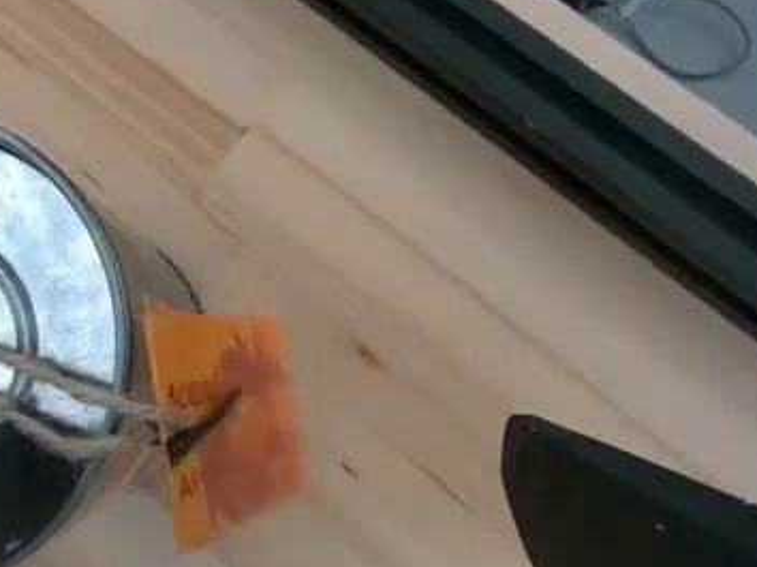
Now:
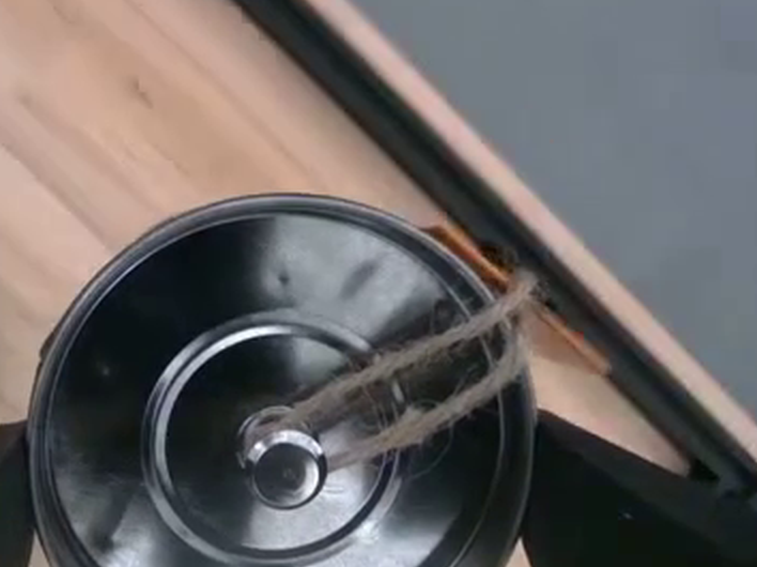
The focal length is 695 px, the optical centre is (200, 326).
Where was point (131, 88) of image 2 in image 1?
[321, 325]
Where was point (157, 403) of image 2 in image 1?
moved
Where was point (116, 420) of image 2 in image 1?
moved
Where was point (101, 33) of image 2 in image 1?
[260, 228]
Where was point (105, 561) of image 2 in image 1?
moved
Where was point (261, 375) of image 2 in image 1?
moved
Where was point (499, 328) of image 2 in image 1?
moved
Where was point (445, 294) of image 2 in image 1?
moved
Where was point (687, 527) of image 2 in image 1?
on the gripper
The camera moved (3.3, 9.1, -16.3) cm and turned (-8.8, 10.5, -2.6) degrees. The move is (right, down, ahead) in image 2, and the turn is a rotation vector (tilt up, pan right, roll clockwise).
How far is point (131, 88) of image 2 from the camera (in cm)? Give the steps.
Match in image 1: (321, 325)
Lens distortion: small
Without the rotation = (321, 325) rotated by (8.8, -10.5, 2.6) degrees = (195, 221)
Disparity in y = 221 − 88 = 133 px
Pixels from centre = 221 − 326 = -105 px
Depth = (focal length × move down − pixels from centre × move ahead) / disparity = (695 × 9.1 − (-105) × (-16.3)) / 133 = (6324.5 − 1711.5) / 133 = 4613 / 133 = 34.7 cm
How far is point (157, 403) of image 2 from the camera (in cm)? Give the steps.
Match in image 1: it moved, so can't triangulate
Depth ≈ 10.5 cm
